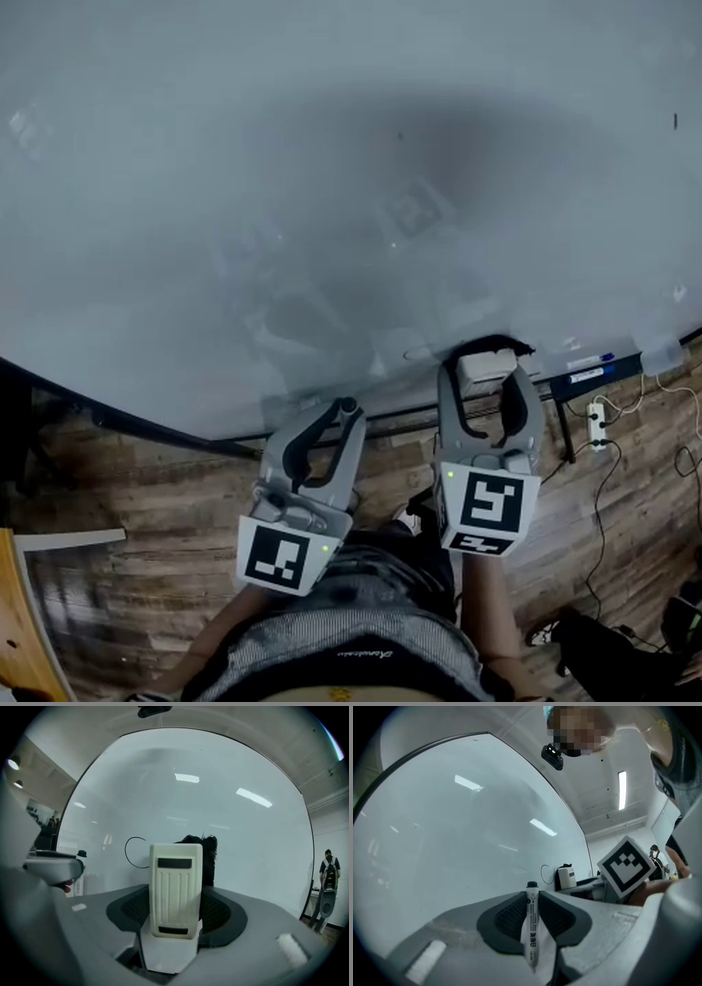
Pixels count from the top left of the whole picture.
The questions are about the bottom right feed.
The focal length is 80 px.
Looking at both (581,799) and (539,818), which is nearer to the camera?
(539,818)

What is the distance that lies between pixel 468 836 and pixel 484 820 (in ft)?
0.117

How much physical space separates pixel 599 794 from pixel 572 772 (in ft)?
4.015

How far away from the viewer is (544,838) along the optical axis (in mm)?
229

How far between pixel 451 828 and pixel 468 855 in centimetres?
4.1

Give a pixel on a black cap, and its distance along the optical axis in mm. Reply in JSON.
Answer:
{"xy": [532, 885], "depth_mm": 105}

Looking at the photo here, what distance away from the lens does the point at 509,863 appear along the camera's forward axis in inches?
5.21

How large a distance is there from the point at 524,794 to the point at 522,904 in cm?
25.6

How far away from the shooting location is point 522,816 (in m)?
0.185

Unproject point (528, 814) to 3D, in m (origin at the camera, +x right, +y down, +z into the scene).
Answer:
(0.002, -0.077, 0.204)

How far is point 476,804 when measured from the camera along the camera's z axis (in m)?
0.114

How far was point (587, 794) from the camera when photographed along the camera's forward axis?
219.7 centimetres

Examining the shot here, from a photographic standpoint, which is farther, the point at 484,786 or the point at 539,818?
the point at 539,818

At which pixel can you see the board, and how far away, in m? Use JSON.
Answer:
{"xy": [460, 842], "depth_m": 0.089}

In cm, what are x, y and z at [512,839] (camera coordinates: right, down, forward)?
(-2.7, -1.1, 14.9)

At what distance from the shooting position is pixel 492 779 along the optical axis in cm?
14.8

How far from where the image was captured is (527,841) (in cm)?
17.6

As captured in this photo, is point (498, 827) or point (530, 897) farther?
point (498, 827)

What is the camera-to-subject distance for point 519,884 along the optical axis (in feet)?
0.443
